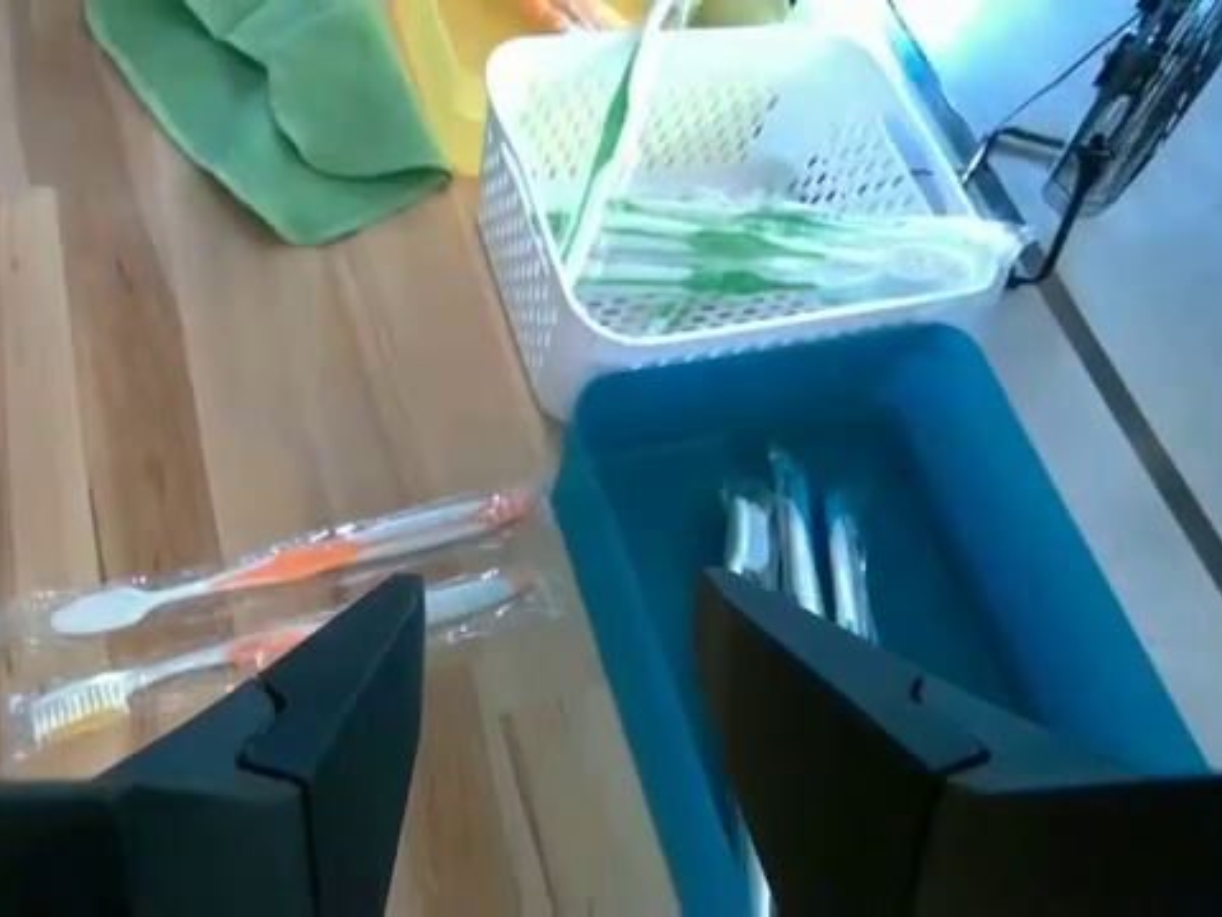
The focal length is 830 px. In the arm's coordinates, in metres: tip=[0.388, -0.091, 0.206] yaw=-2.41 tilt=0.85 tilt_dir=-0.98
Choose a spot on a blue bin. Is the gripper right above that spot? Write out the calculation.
Blue bin: at (800, 551)
Spot straight below the gripper: (436, 777)
Error right in the image ≈ 0.150 m
Error up in the image ≈ 0.090 m
Image right, in the arm's axes = (cos(yaw), sin(yaw)) = (cos(-2.41), sin(-2.41)) = (-0.744, -0.668)
Image up, in the arm's axes = (-sin(yaw), cos(yaw)) = (0.668, -0.744)
Move = error right × image right + error up × image up = 0.150 × (-0.744, -0.668) + 0.090 × (0.668, -0.744) = (-0.051, -0.167) m
Goal = tip + move = (0.388, -0.091) + (-0.051, -0.167) = (0.337, -0.258) m
Length of the move = √((-0.051)² + (-0.167)²) = 0.175 m
Lined up (within 0.02 m)? 0.175 ≥ 0.02, so no
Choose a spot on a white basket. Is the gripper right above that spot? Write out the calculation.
White basket: at (782, 250)
Spot straight below the gripper: (436, 777)
Error right in the image ≈ 0.129 m
Error up in the image ≈ 0.196 m
Image right, in the arm's axes = (cos(yaw), sin(yaw)) = (cos(-2.41), sin(-2.41)) = (-0.744, -0.668)
Image up, in the arm's axes = (-sin(yaw), cos(yaw)) = (0.668, -0.744)
Move = error right × image right + error up × image up = 0.129 × (-0.744, -0.668) + 0.196 × (0.668, -0.744) = (0.035, -0.232) m
Goal = tip + move = (0.388, -0.091) + (0.035, -0.232) = (0.423, -0.323) m
Length of the move = √(0.035² + (-0.232)²) = 0.235 m
Lined up (within 0.02 m)? 0.235 ≥ 0.02, so no
